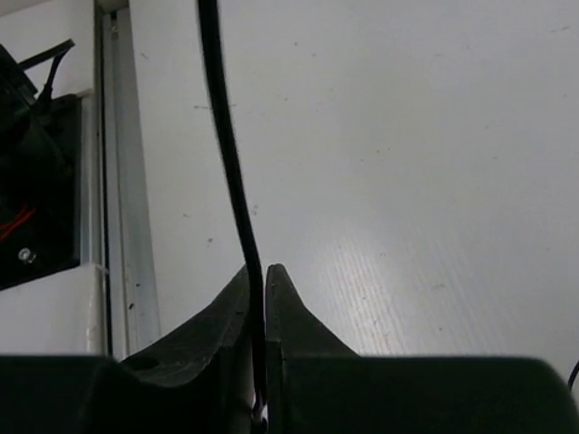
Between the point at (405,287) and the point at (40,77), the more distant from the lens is the point at (40,77).
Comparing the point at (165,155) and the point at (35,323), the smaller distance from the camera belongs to the point at (35,323).
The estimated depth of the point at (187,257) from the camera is 353 mm.
